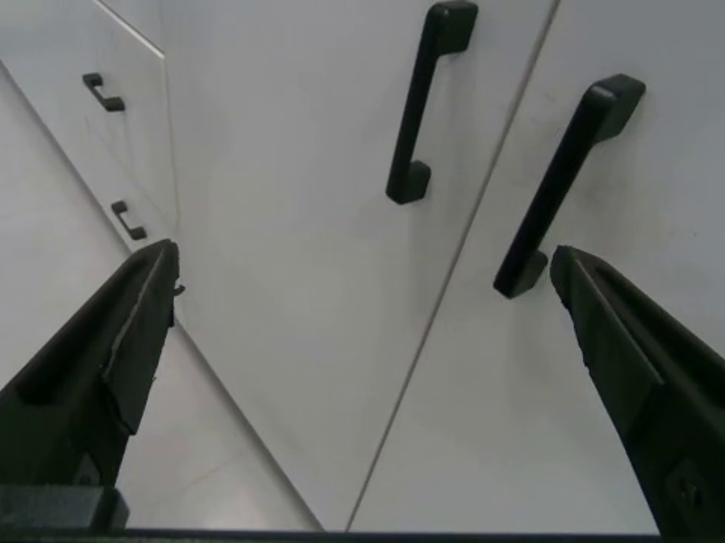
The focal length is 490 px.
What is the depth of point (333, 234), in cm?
36.8
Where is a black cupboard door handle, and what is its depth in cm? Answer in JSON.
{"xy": [610, 98], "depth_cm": 17.1}
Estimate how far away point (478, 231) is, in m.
0.262
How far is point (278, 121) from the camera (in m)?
0.378
